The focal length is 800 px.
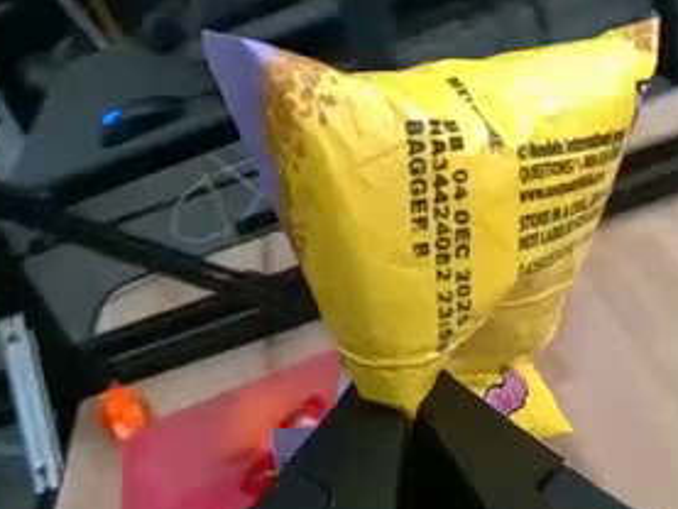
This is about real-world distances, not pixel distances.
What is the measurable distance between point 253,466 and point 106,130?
71.9cm

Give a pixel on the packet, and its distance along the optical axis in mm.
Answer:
(446, 226), 91 mm

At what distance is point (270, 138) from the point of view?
0.09 metres

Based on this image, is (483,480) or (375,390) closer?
(483,480)

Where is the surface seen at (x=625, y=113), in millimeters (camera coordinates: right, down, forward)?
(37, -18, 103)

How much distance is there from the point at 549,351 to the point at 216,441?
0.26 metres

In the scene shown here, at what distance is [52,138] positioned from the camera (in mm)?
1228

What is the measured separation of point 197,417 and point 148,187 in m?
0.62

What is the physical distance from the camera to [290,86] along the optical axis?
0.09m

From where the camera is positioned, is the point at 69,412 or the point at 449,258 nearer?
the point at 449,258

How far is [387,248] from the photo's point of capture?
89 millimetres

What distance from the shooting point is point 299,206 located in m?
0.09

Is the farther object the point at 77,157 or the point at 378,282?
the point at 77,157

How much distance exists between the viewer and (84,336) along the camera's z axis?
818 mm

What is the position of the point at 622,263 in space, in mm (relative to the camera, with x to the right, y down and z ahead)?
(235, 7, 659)

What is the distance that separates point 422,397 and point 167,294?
77.5 cm

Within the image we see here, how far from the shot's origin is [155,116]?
44.23 inches

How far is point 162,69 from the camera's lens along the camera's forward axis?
4.331ft
